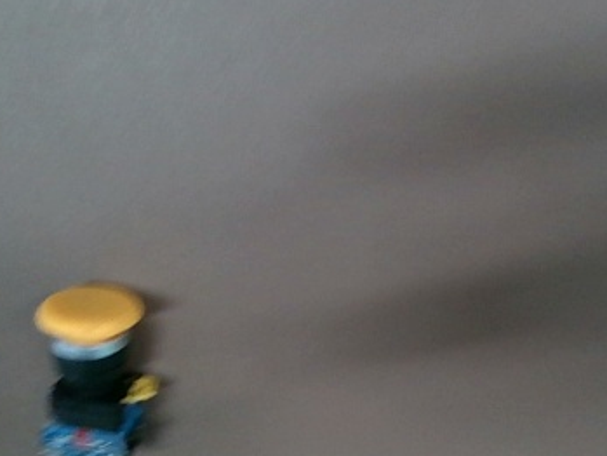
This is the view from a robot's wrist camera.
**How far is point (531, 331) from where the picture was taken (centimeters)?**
Point (531, 331) sits about 27.7 cm away.

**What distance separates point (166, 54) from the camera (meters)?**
0.265 m.

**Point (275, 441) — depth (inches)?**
About 12.0 in.

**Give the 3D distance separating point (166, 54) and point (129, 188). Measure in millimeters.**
I'd say 55 mm.

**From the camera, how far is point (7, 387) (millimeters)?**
Roughly 314 mm from the viewpoint.

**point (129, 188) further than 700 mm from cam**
No

